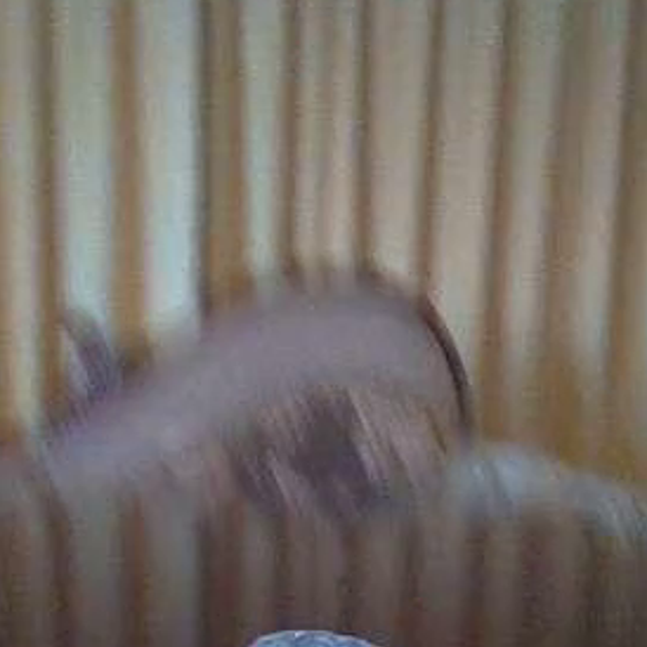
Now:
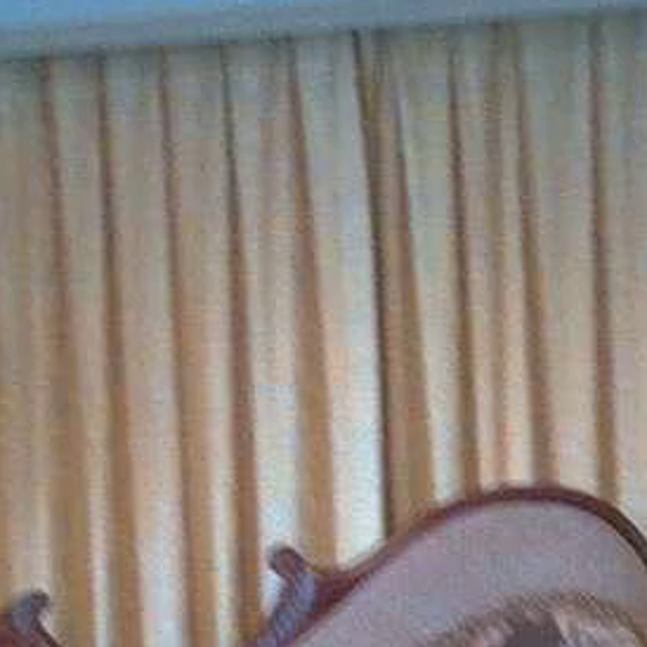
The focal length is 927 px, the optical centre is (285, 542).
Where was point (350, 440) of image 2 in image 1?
[164, 211]
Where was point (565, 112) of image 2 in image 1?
out of view
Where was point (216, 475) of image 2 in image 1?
[17, 239]
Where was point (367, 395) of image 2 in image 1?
[184, 162]
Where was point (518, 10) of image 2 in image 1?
out of view
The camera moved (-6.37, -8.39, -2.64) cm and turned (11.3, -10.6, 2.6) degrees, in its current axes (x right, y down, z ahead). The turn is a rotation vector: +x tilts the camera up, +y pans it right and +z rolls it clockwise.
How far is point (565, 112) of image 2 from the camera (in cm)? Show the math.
Same point in image 1: out of view, so can't triangulate
Depth by eye ≈ 249.5 cm
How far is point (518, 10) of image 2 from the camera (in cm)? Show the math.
Same point in image 1: out of view, so can't triangulate
Depth by eye ≈ 241.0 cm
